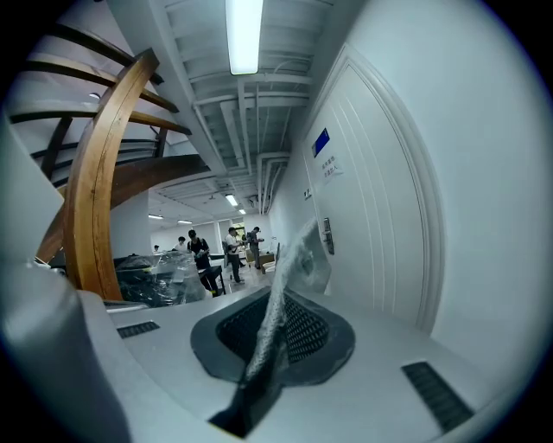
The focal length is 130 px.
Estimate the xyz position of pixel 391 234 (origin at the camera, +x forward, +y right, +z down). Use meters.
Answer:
(0.523, 0.595, 0.064)

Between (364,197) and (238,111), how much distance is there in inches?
62.11

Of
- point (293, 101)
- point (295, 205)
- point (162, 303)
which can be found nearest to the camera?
point (162, 303)

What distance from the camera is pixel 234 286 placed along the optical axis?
346.0 cm

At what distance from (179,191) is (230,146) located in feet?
6.79

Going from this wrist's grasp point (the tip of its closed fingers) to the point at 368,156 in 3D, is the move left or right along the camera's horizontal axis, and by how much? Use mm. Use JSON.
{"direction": "right", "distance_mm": 527}

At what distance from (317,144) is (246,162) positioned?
1544 mm

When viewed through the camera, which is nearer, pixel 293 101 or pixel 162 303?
pixel 162 303

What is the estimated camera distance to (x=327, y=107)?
769 mm

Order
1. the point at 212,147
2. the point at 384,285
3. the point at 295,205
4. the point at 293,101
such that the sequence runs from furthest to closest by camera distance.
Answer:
the point at 295,205 → the point at 212,147 → the point at 293,101 → the point at 384,285

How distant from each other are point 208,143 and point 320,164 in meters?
1.42

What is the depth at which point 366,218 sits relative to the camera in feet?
2.24

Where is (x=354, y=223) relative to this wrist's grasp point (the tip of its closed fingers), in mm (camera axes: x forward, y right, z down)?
(686, 551, -44)

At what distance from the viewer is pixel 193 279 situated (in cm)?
101.7

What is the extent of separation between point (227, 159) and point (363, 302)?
2.76 meters

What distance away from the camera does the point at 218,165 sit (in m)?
2.00

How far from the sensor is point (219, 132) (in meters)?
1.55

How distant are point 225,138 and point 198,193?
2.16m

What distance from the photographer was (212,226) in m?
5.14

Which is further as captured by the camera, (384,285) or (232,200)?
(232,200)

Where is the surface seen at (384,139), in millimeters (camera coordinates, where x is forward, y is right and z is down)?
(452, 532, -398)

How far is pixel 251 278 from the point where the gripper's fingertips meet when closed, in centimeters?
436.9

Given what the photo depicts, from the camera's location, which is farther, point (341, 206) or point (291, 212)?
point (291, 212)

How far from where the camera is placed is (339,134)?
2.455 ft

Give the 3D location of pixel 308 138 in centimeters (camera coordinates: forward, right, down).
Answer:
(117.5, 35.1, -86.3)

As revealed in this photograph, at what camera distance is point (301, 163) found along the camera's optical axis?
4.940 ft

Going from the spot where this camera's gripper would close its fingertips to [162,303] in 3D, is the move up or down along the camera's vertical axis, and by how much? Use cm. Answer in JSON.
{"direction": "down", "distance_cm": 51.2}
